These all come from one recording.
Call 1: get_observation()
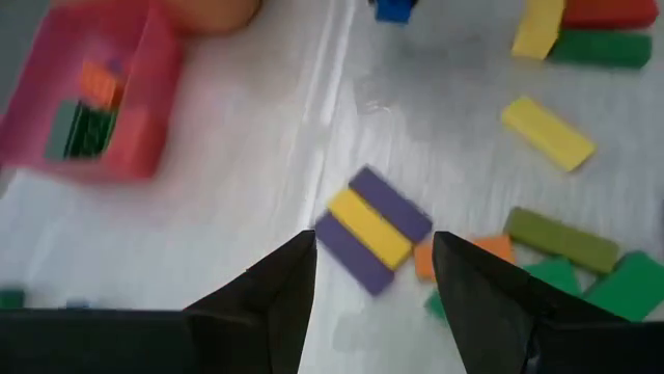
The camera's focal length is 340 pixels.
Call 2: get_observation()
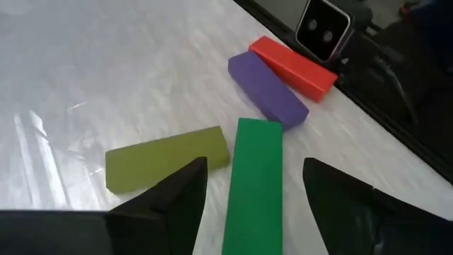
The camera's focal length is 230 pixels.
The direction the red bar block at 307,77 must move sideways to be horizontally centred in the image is left.
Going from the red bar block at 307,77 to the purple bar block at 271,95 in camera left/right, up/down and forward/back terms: 3.0 centimeters to the left, 1.6 centimeters down and 1.0 centimeters back.
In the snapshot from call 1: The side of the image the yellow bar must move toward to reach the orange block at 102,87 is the left.
